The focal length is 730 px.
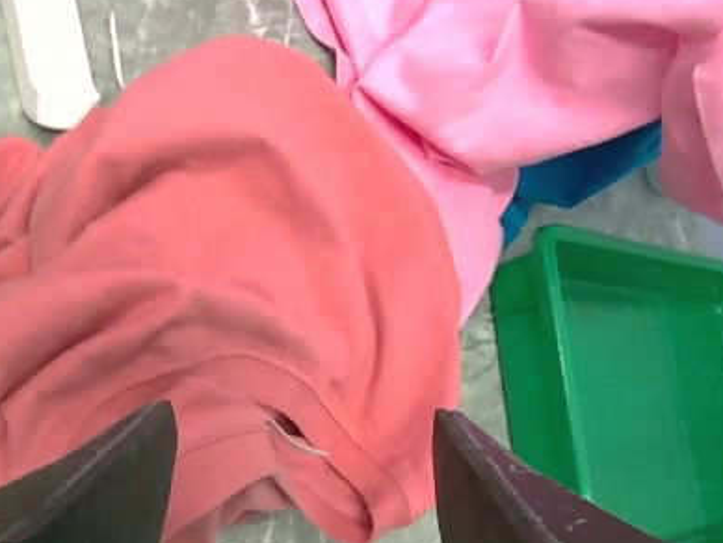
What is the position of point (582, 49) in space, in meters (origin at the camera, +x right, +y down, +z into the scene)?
(0.123, -0.123, 0.422)

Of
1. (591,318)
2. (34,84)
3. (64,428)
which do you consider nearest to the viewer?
(64,428)

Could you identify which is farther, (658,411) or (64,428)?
(658,411)

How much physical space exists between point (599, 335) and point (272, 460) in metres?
0.400

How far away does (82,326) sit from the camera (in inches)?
8.90

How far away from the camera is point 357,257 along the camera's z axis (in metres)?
0.356

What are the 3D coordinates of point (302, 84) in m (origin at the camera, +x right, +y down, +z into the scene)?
(-0.030, -0.091, 0.366)

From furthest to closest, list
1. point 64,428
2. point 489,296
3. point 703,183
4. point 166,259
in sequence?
point 489,296, point 703,183, point 166,259, point 64,428

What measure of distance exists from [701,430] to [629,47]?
0.395 metres

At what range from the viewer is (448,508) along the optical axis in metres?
0.127

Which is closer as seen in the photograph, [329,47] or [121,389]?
[121,389]

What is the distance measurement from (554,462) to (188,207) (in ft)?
0.950

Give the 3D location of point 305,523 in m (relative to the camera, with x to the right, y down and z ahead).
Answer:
(-0.030, 0.133, 0.374)

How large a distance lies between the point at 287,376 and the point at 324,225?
0.071m

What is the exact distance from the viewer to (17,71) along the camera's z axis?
33.6 centimetres

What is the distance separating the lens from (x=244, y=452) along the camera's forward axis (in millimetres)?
241

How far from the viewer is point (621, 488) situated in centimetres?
55.7

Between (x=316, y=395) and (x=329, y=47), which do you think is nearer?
(x=316, y=395)

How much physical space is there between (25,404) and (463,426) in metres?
0.148

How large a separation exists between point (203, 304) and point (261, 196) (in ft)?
0.249

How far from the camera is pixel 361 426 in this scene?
363mm

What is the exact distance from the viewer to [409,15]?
51.8 cm

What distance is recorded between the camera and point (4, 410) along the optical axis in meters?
0.211
